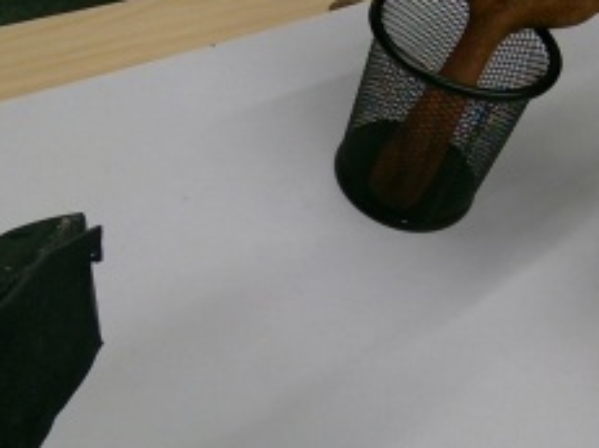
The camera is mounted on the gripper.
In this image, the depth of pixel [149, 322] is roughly 9.9in.
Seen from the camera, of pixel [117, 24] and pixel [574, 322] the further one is pixel [117, 24].
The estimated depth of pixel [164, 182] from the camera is 11.9in.
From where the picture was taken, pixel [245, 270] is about 10.9in away.
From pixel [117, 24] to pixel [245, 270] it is 9.6in.
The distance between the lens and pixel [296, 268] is 11.1in.
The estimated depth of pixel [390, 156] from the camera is 10.8in.
